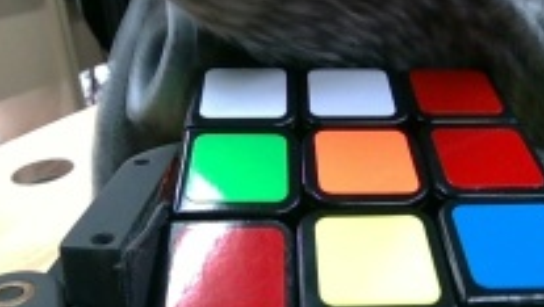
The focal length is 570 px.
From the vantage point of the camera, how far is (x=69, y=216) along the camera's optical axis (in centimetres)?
39.7

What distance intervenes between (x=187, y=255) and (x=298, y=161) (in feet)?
0.078

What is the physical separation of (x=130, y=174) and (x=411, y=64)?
66 millimetres

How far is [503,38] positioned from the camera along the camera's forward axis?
0.120m

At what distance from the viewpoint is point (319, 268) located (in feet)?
0.246

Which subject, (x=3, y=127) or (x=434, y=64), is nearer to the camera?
(x=434, y=64)

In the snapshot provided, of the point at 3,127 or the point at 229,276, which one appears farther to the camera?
the point at 3,127

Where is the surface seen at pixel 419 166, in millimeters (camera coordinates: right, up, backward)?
(23, -2, -89)

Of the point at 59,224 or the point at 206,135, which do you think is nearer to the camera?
the point at 206,135

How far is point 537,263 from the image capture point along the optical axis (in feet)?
0.244

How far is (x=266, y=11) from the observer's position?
11.7 cm

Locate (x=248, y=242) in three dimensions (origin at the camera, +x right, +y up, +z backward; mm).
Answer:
(-3, -12, -79)

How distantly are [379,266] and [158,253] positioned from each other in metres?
0.030

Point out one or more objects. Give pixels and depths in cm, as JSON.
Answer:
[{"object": "puzzle cube", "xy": [369, 245], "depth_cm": 7.8}]

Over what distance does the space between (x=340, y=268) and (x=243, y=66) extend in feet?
0.184

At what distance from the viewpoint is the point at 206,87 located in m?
0.106

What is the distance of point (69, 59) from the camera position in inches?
74.48

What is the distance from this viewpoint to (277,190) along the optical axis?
0.086 metres
